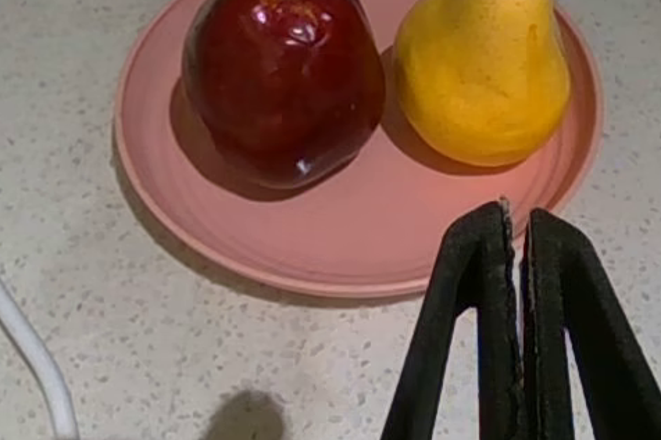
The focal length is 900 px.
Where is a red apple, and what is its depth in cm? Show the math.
Pixel: (282, 75)
Endpoints: (201, 116), (365, 18)
Span in pixels = sqrt((365 - 201)**2 + (116 - 18)**2) = 191 px
True span ~ 6.4 cm
Depth = focal length * true span / span in pixels = 900 * 6.4 / 191 = 30.2 cm
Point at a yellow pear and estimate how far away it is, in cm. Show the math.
Pixel: (479, 50)
Endpoints: (397, 65), (562, 50)
Span in pixels = sqrt((562 - 397)**2 + (65 - 50)**2) = 166 px
True span ~ 6.1 cm
Depth = focal length * true span / span in pixels = 900 * 6.1 / 166 = 33.1 cm
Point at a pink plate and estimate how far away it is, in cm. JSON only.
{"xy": [338, 242], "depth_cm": 33.2}
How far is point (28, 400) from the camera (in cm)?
30.0
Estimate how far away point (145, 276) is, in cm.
32.6
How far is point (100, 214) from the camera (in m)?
0.34
